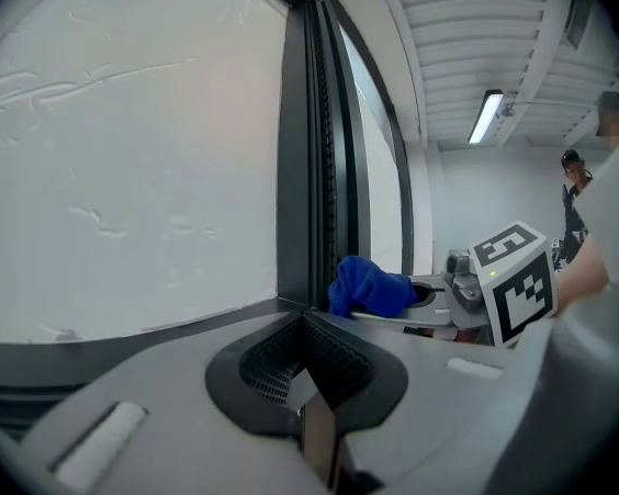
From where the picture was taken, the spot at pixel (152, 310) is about 0.105 m away.
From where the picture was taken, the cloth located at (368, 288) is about 0.146 m away.
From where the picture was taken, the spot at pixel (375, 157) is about 0.768 m away.
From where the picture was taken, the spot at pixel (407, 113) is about 1.556 m away.
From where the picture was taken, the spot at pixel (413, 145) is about 2.236 m away.
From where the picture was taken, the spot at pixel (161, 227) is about 0.112 m away.
